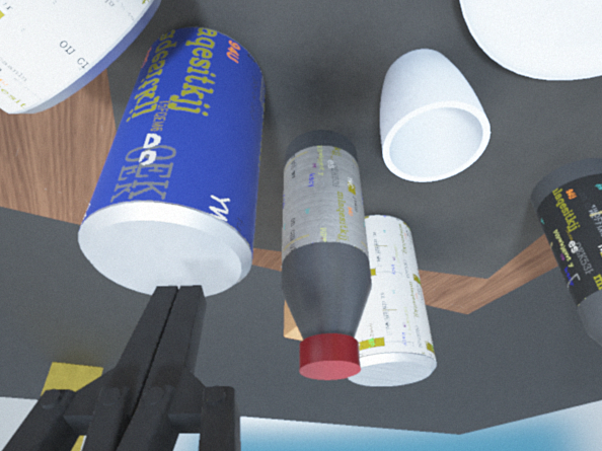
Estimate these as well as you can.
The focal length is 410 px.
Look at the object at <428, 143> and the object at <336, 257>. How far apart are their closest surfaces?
3.0 cm

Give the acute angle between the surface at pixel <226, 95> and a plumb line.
0 deg

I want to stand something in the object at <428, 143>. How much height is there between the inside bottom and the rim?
4.9 cm

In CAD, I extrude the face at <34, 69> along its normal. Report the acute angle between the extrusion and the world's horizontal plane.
81 deg

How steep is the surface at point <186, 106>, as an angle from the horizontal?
90 deg

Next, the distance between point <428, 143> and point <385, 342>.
12.8 cm

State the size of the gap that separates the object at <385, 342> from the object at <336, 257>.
4.4 cm

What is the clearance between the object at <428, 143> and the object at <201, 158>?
6.1 cm

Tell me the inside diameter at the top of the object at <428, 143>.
4.5 cm

